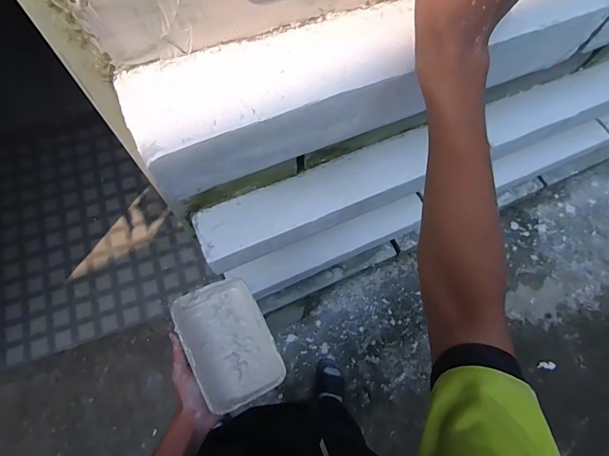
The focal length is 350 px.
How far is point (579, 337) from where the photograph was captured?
63.02 inches

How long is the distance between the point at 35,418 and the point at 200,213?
1.416 metres

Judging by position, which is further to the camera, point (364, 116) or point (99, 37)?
point (364, 116)

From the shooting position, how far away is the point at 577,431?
4.746 ft

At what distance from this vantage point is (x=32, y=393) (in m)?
1.390

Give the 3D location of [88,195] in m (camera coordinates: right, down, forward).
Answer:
(-1.104, -0.167, 1.777)

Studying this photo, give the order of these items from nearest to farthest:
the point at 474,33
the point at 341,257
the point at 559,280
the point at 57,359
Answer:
the point at 474,33 < the point at 341,257 < the point at 57,359 < the point at 559,280

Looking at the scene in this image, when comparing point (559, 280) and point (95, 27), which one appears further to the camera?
point (559, 280)

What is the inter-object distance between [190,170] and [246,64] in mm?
112

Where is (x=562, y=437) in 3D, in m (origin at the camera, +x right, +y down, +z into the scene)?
(1.086, 0.881, 1.467)

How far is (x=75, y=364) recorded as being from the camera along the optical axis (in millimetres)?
1448

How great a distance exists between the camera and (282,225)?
1.859 feet

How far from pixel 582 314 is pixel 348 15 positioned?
199.9cm

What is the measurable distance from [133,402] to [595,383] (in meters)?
1.970

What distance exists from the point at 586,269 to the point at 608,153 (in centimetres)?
75.3

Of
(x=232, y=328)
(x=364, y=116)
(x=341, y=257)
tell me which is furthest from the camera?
(x=341, y=257)

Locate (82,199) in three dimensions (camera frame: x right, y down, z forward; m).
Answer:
(-1.126, -0.144, 1.770)

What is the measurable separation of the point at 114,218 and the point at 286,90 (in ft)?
5.739

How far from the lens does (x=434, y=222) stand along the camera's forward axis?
331mm

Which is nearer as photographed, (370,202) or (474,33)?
(474,33)

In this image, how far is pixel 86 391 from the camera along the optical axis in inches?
55.52

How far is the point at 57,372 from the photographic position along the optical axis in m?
1.432

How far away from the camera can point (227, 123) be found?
0.297m
